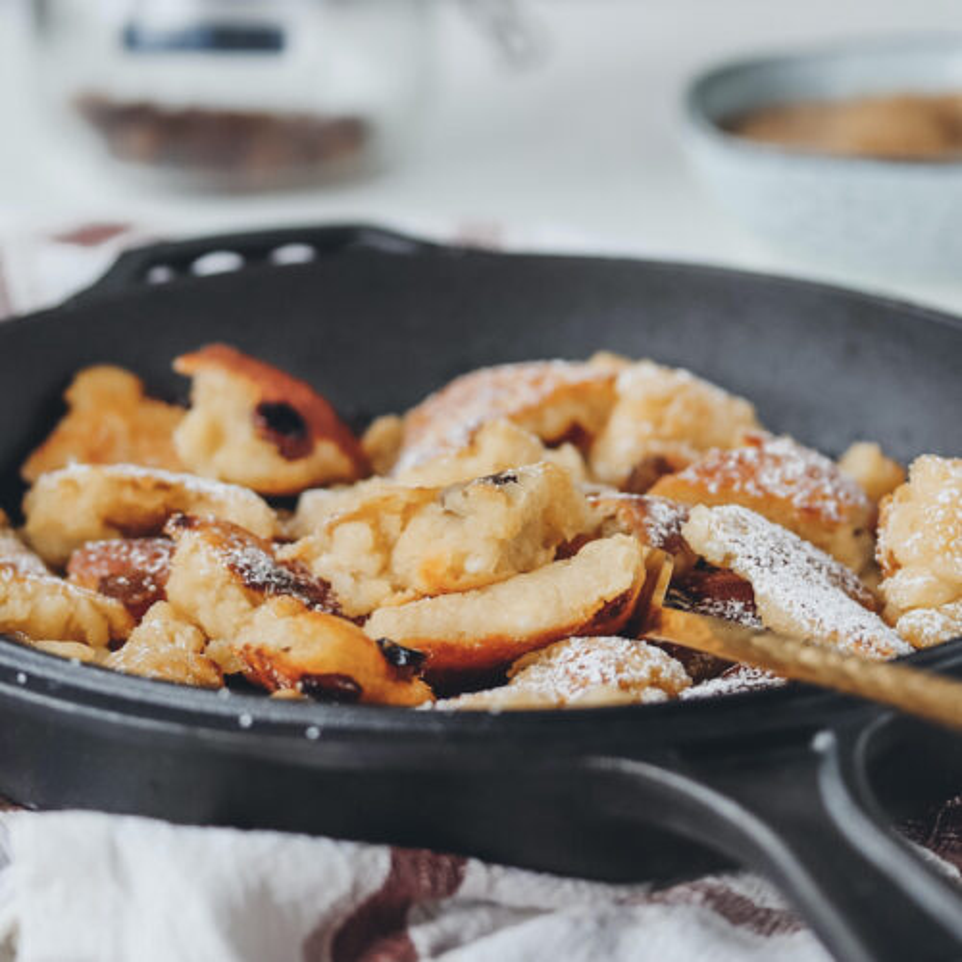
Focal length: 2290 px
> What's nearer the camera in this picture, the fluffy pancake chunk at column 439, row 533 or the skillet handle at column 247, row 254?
The fluffy pancake chunk.
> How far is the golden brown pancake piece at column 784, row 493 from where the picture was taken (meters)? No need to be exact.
About 0.52 m.
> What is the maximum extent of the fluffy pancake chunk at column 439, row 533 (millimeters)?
About 64 mm.
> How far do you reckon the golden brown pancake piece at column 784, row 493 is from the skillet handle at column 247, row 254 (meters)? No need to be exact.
About 0.21 m.
